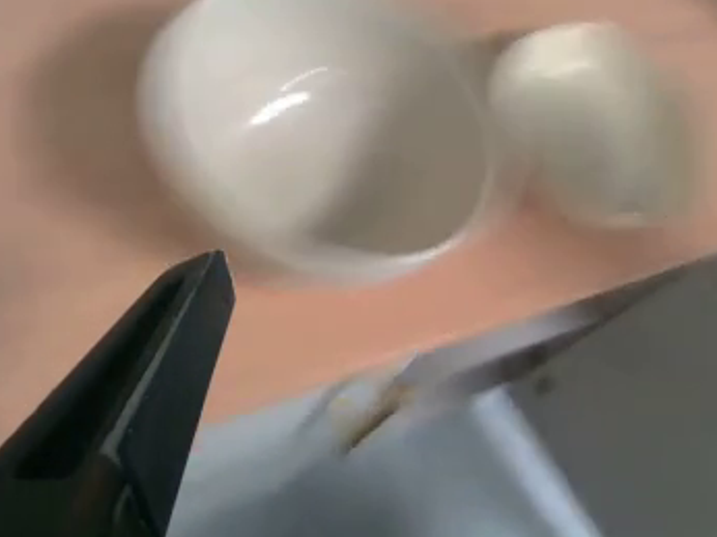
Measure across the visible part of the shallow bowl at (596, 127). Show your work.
True size ≈ 13.7 cm
Endpoints: (547, 28), (645, 225)
Size in pixels = √((645 - 547)² + (225 - 28)²) = 220 px
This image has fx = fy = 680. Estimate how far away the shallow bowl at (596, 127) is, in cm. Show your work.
Distance = focal length · true size / size in pixels = 680 · 13.7 / 220 = 42.3 cm
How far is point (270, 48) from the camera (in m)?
0.299
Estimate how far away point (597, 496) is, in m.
0.972
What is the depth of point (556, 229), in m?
0.364
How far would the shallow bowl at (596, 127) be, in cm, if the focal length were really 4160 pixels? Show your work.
Distance = focal length · true size / size in pixels = 4160 · 13.7 / 220 = 259.1 cm
